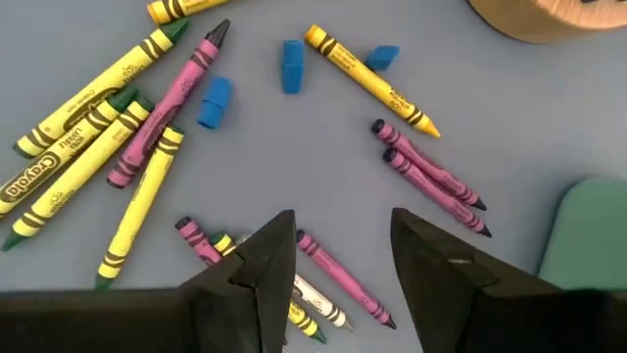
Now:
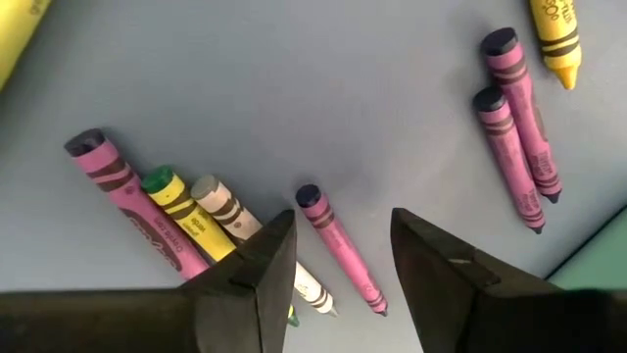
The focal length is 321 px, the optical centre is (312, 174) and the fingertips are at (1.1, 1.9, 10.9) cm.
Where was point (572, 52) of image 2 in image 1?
[422, 119]
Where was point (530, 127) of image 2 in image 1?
[424, 164]
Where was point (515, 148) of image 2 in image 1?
[421, 178]
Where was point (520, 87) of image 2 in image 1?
[401, 144]
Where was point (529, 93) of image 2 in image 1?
[409, 146]
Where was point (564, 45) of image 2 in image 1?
[415, 117]
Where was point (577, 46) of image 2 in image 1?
[423, 115]
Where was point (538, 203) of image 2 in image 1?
[467, 212]
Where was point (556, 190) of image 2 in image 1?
[475, 200]
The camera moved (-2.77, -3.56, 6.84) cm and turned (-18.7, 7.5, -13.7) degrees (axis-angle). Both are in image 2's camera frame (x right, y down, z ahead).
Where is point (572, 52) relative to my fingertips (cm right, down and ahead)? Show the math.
In image 1: (422, 119)
Lens distortion: small
Without the rotation = (422, 119) rotated by (18.7, -7.5, 13.7) degrees = (409, 32)
Disparity in x = 409 - 572 = -163 px
Pixels from centre = 409 - 312 = 97 px
Depth = (focal length · move right - pixels from centre · move ahead) / disparity = (321 · (-2.77) - 97 · 6.84) / (-163) = (-889.17 - 663.48) / (-163) = -1552.65 / (-163) = 9.5 cm
Right of the camera = (x - centre x) · depth / focal length = (572 - 312) · 9.5 / 321 = 7.7 cm
Down from the camera = (y - centre y) · depth / focal length = (52 - 174) · 9.5 / 321 = -3.6 cm
From the fingertips = (right, down, depth) - fingertips = (7.7, -3.6, 9.5) - (1.1, 1.9, 10.9) = (6.6, -5.5, -1.4) cm
Between the fingers? no
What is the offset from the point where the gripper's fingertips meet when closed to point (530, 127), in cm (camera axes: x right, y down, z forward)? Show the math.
In image 1: (424, 164)
Lens distortion: small
Without the rotation = (424, 164) rotated by (18.7, -7.5, 13.7) degrees = (395, 81)
Disparity in x = 395 - 530 = -135 px
Pixels from centre = 395 - 312 = 83 px
Depth = (focal length · move right - pixels from centre · move ahead) / disparity = (321 · (-2.77) - 83 · 6.84) / (-135) = (-889.17 - 567.72) / (-135) = -1456.89 / (-135) = 10.8 cm
Right of the camera = (x - centre x) · depth / focal length = (530 - 312) · 10.8 / 321 = 7.3 cm
Down from the camera = (y - centre y) · depth / focal length = (127 - 174) · 10.8 / 321 = -1.6 cm
From the fingertips = (right, down, depth) - fingertips = (7.3, -1.6, 10.8) - (1.1, 1.9, 10.9) = (6.2, -3.5, -0.1) cm
Between the fingers? no
